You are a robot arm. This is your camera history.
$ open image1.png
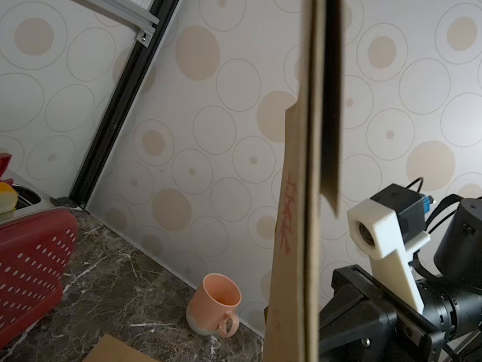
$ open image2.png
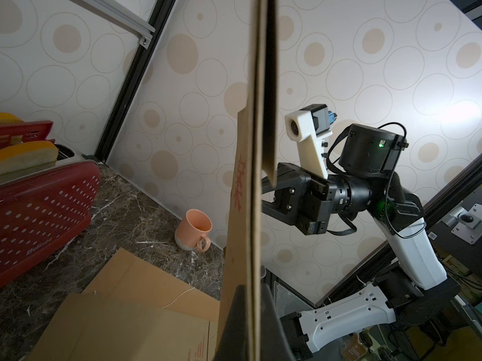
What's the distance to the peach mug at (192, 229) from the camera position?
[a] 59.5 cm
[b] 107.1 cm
a
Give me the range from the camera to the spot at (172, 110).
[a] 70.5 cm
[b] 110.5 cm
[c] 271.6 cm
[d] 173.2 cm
a
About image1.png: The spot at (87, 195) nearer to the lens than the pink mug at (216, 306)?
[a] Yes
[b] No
b
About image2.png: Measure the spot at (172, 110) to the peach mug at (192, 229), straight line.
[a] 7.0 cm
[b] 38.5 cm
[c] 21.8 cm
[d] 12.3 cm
b
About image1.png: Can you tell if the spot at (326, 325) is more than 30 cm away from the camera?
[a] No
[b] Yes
a
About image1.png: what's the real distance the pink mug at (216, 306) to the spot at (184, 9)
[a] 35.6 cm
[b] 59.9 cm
b
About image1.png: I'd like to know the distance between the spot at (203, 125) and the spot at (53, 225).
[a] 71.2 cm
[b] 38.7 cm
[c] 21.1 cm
b
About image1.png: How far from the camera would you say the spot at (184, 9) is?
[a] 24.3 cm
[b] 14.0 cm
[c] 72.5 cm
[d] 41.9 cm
c
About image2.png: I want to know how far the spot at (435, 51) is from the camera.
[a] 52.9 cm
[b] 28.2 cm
a
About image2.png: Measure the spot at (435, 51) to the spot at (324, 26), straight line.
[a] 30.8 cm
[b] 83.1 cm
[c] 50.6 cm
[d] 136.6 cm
a
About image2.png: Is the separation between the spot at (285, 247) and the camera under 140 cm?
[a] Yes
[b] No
a
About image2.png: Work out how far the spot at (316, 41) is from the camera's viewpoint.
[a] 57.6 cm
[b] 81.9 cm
a
